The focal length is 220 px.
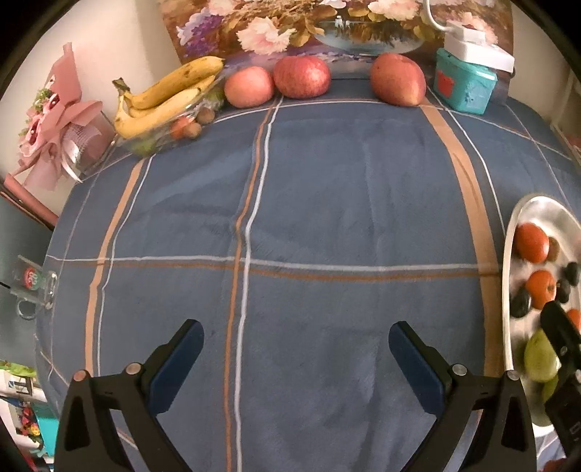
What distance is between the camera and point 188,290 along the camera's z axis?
0.568 ft

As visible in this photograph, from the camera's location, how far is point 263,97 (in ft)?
0.802

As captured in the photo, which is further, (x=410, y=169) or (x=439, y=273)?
(x=410, y=169)

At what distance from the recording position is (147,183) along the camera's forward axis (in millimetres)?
246

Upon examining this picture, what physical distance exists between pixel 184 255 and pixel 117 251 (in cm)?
12.1

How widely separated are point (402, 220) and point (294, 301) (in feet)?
0.340

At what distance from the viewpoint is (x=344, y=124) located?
20.6cm

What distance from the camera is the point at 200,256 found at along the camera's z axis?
0.182 metres

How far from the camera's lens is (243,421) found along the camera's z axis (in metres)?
0.126

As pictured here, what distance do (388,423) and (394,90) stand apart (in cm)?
32.1

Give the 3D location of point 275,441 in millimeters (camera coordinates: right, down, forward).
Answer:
(-13, 132, 116)

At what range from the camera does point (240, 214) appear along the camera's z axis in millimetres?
190

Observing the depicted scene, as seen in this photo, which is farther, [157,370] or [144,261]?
[144,261]

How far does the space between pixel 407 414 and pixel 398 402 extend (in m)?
0.013

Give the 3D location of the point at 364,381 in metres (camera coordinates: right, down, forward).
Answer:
(0.046, 0.083, 0.124)

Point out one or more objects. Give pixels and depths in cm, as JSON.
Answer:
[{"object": "blue cloth", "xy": [327, 203], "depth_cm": 17.7}]

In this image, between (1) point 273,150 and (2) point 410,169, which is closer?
(2) point 410,169

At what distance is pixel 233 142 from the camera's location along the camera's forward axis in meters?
0.231
